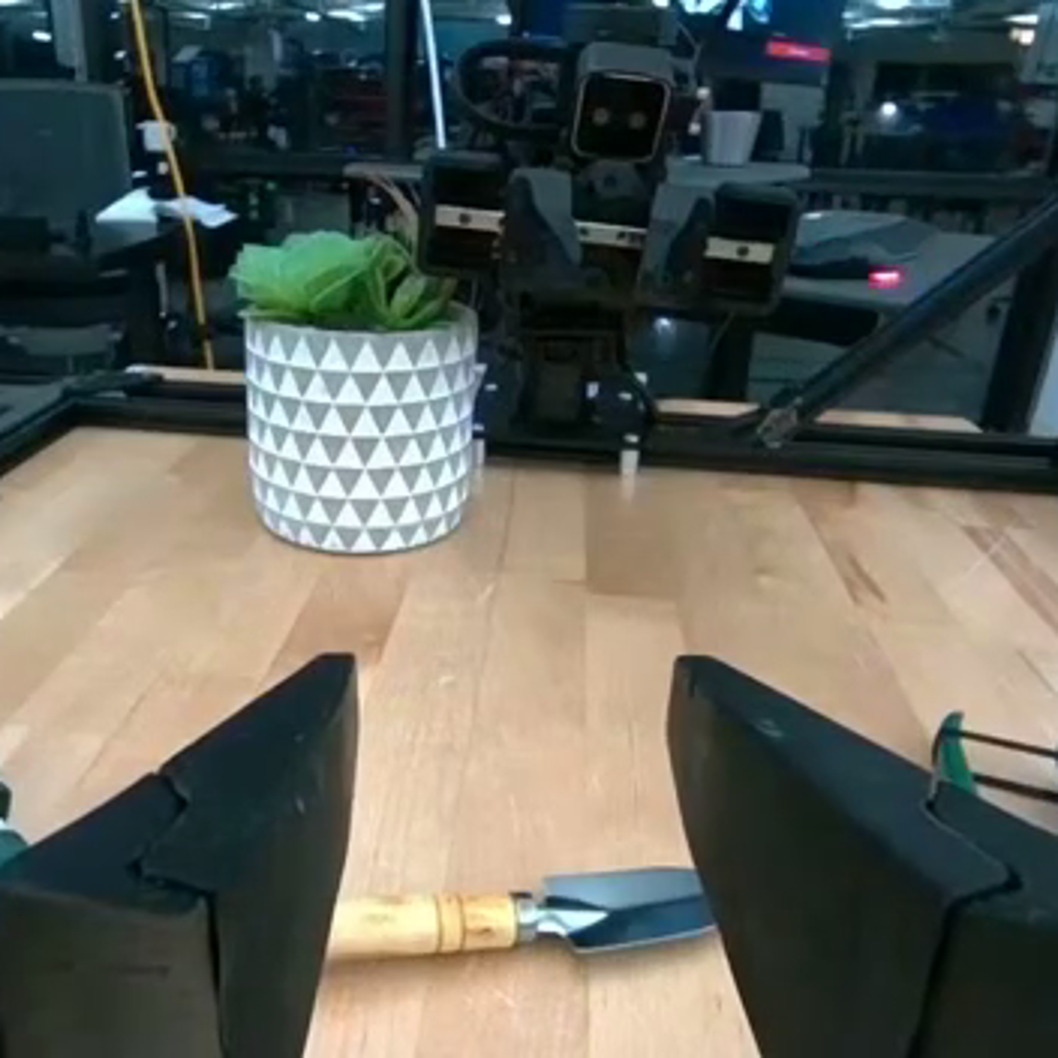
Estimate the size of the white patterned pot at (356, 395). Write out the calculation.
Physical size ≈ 12.5 cm
Edge pixels: (250, 429), (470, 429)
Apparent size = 470 - 250 = 220 px
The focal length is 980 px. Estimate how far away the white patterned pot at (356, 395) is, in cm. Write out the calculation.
Distance from the camera = focal length × physical size / apparent size = 980 × 12.5 / 220 = 55.7 cm
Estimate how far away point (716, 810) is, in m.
0.092
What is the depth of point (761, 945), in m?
0.083
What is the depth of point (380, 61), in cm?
342.2
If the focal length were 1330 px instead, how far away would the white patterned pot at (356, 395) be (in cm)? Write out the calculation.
Distance from the camera = focal length × physical size / apparent size = 1330 × 12.5 / 220 = 75.6 cm
